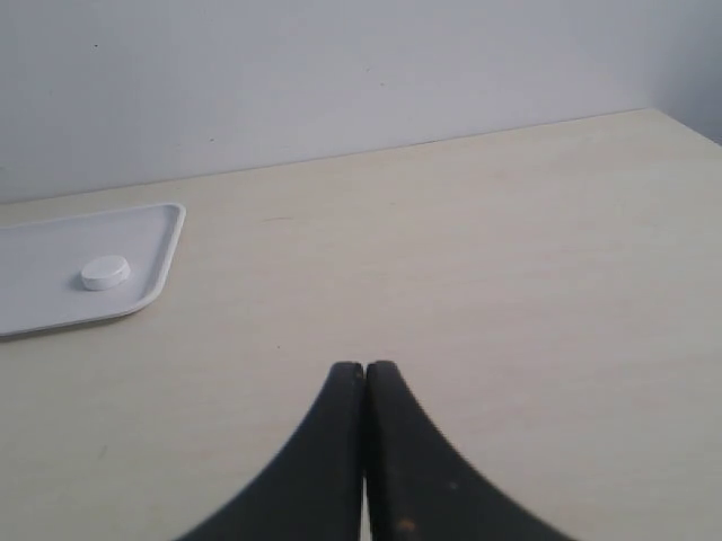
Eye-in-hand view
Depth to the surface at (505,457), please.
Approx. 12 in
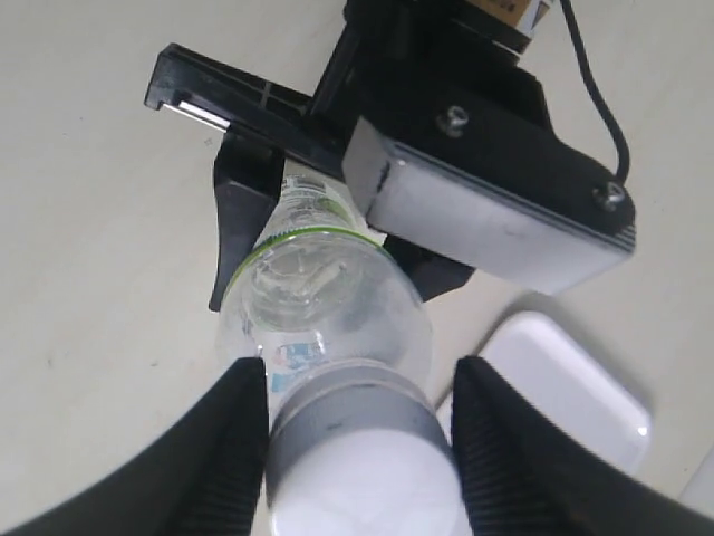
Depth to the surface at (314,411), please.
Approx. 4 in
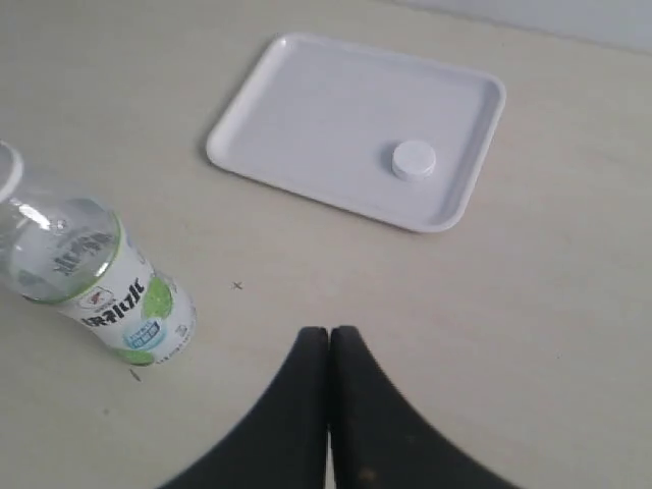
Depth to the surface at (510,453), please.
Approx. 14 in
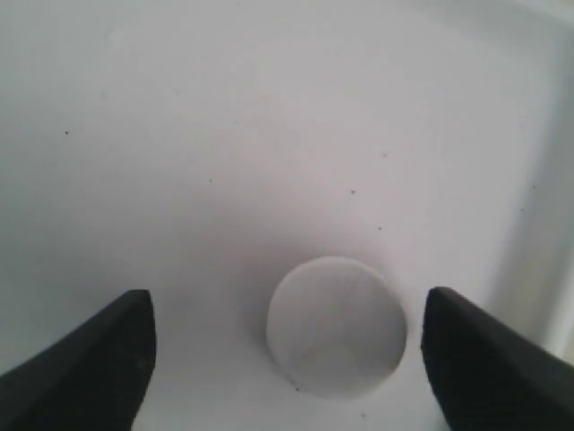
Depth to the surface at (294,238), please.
Approx. 6 in
